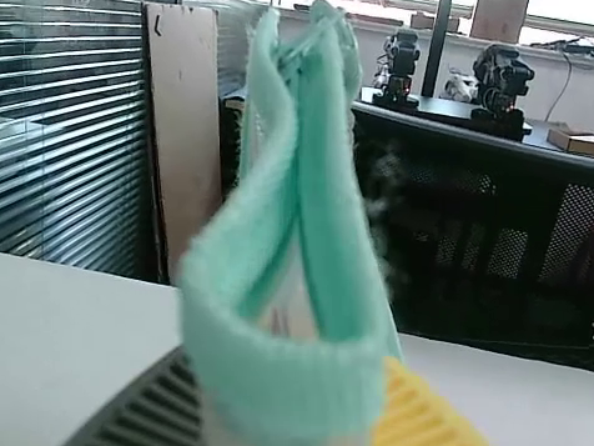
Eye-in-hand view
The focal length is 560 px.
- Quick one: depth of the point at 530,200?
- 0.622 metres
- Is the point at 529,419 more in the foreground than the point at 554,68?
- yes
- Estimate how far from the lens the point at 564,111 is.
- 1.960 metres
- how far away is the point at 196,191 from the camera in this shot
- 1.378 metres
- Depth of the point at 29,215 from the viewer?
- 0.892 metres
- How far is the point at 530,200 to the point at 29,215?
- 0.728 metres
